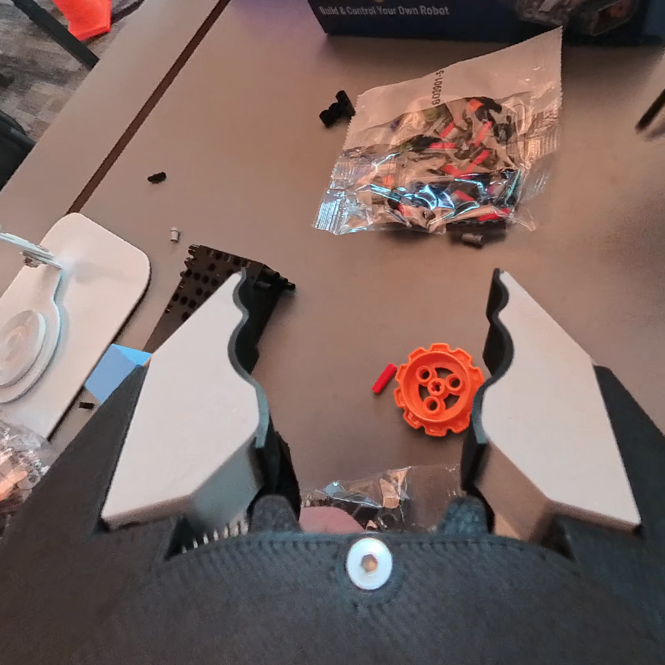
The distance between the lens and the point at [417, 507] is 0.16 m.
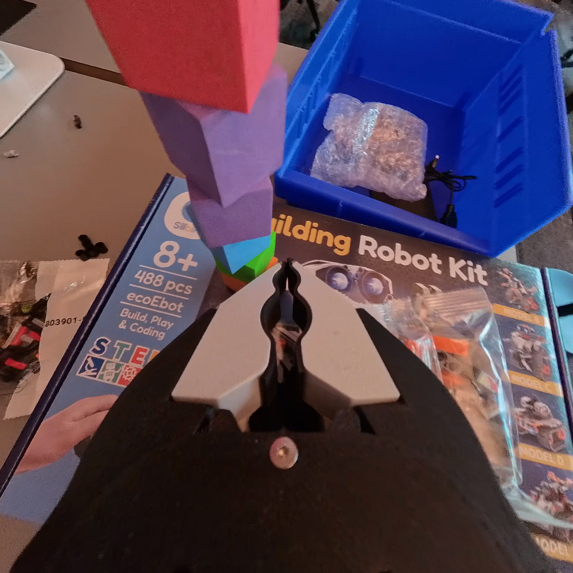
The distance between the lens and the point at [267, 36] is 0.05 m.
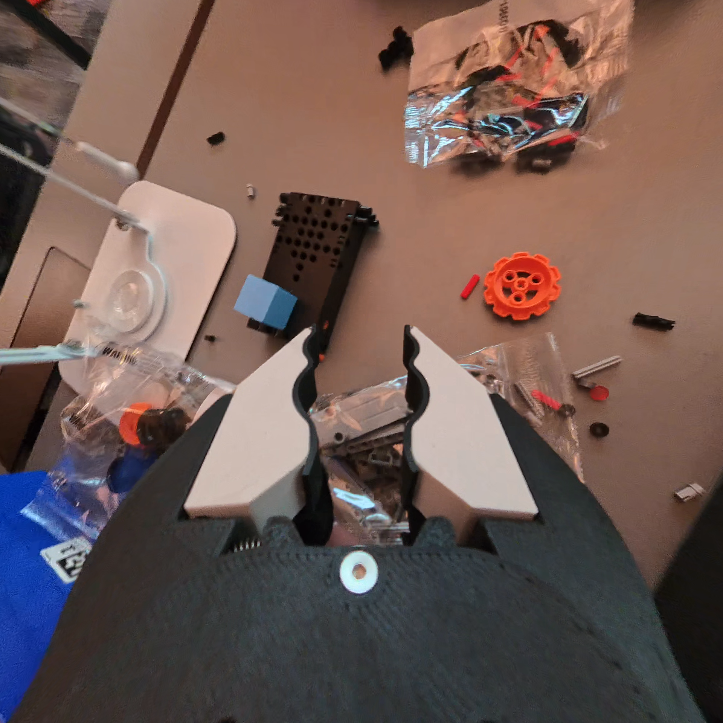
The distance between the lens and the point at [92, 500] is 0.26 m.
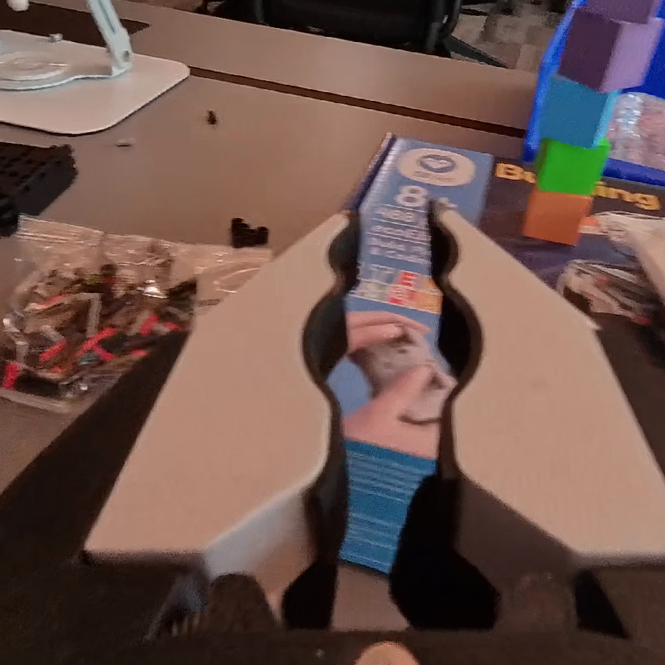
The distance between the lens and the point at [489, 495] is 0.07 m.
